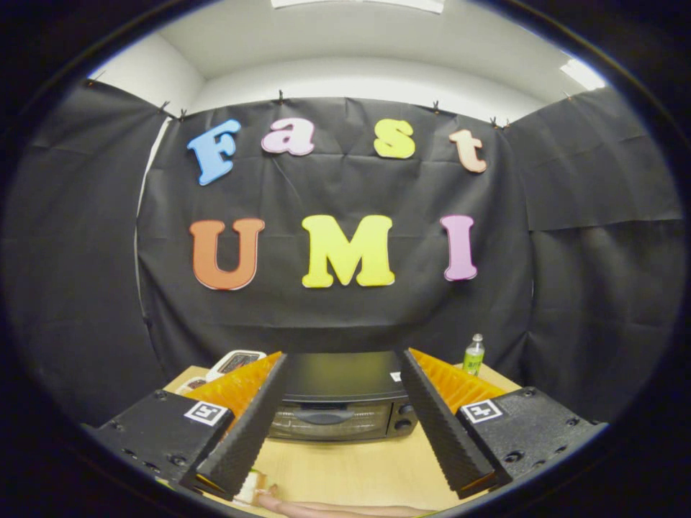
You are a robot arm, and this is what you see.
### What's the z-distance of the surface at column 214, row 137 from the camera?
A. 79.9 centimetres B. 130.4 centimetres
A

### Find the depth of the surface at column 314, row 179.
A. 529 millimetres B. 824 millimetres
B

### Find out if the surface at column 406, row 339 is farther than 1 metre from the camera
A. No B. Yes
A

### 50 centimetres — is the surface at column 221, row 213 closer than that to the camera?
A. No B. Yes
A

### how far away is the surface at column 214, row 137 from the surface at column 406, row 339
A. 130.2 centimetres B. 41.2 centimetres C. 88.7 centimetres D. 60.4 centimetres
A

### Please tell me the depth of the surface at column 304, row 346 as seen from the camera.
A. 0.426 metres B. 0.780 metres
B

